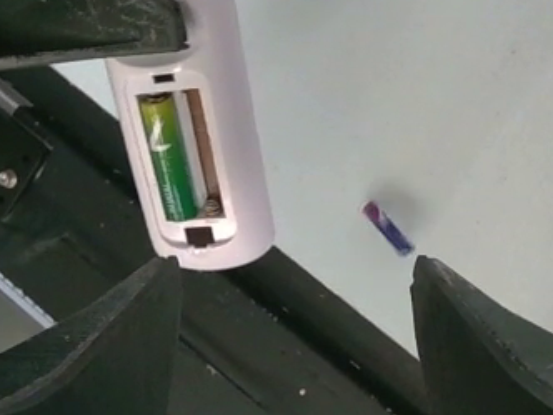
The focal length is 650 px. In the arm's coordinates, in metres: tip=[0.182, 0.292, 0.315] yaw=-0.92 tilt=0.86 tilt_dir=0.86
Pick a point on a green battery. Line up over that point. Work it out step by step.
Green battery: pixel (165, 139)
Spot straight below the gripper: (408, 193)
Error right in the image ≈ -0.061 m
Error up in the image ≈ 0.031 m
Image right, in the arm's axes = (cos(yaw), sin(yaw)) = (cos(-0.92), sin(-0.92)) = (0.606, -0.796)
Image up, in the arm's axes = (-sin(yaw), cos(yaw)) = (0.796, 0.606)
Move = error right · image right + error up · image up = -0.061 · (0.606, -0.796) + 0.031 · (0.796, 0.606) = (-0.012, 0.067) m
Target = tip + move = (0.182, 0.292) + (-0.012, 0.067) = (0.170, 0.359) m
Length of the move = √((-0.012)² + 0.067²) = 0.068 m
Already lined up (within 0.02 m)? 0.068 ≥ 0.02, so no
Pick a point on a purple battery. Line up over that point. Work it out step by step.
Purple battery: pixel (372, 212)
Spot straight below the gripper: (408, 193)
Error right in the image ≈ -0.024 m
Error up in the image ≈ -0.013 m
Image right, in the arm's axes = (cos(yaw), sin(yaw)) = (cos(-0.92), sin(-0.92)) = (0.606, -0.796)
Image up, in the arm's axes = (-sin(yaw), cos(yaw)) = (0.796, 0.606)
Move = error right · image right + error up · image up = -0.024 · (0.606, -0.796) + (-0.013) · (0.796, 0.606) = (-0.025, 0.011) m
Target = tip + move = (0.182, 0.292) + (-0.025, 0.011) = (0.157, 0.303) m
Length of the move = √((-0.025)² + 0.011²) = 0.027 m
Already lined up (within 0.02 m)? 0.027 ≥ 0.02, so no
